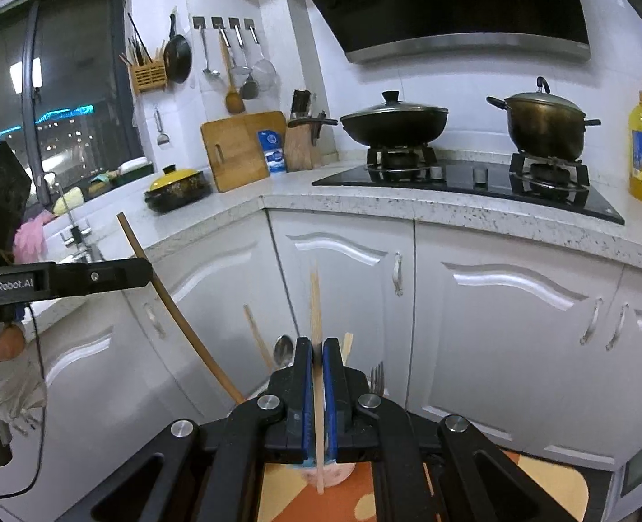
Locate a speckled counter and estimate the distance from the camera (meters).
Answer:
(465, 212), 0.430 meters

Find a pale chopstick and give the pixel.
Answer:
(315, 307)

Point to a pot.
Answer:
(546, 125)

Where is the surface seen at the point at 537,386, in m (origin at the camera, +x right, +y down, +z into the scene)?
(0.515, 0.282, 0.454)

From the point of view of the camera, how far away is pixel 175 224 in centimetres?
66.5

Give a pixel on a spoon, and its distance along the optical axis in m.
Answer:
(282,350), 0.309 m

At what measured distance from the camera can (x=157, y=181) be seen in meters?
0.87

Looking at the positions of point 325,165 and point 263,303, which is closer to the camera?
point 263,303

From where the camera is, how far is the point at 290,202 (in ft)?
2.31

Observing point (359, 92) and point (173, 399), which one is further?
point (359, 92)

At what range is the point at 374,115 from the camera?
2.050 ft

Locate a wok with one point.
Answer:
(394,125)

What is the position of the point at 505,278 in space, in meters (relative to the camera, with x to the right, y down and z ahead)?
(0.352, 0.028, 0.446)

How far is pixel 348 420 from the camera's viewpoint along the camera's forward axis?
2.82 inches

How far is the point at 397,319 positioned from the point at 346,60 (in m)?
1.05

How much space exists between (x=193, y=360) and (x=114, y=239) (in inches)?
18.62

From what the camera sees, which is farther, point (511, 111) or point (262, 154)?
point (262, 154)

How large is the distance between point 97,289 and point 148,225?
792 mm

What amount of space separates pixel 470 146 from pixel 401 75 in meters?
0.38

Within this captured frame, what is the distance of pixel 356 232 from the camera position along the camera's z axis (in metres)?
0.64

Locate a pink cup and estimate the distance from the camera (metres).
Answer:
[335,474], 0.254 metres

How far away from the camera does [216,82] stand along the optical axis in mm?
856

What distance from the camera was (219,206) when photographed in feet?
2.45
